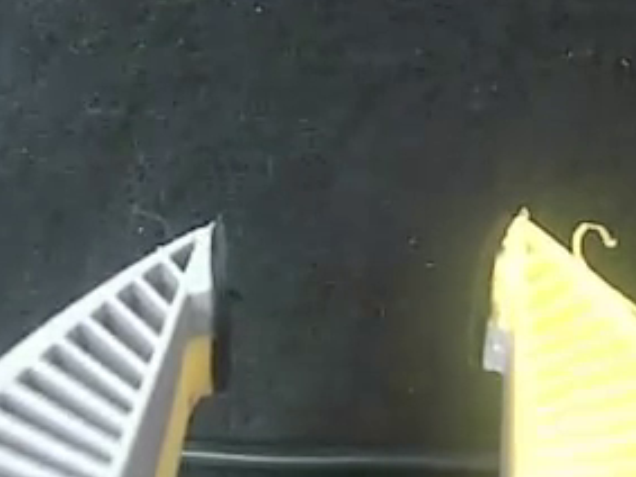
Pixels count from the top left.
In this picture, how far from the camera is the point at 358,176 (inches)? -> 7.6in
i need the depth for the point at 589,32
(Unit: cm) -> 20.6cm
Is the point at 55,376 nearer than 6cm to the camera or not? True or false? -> false
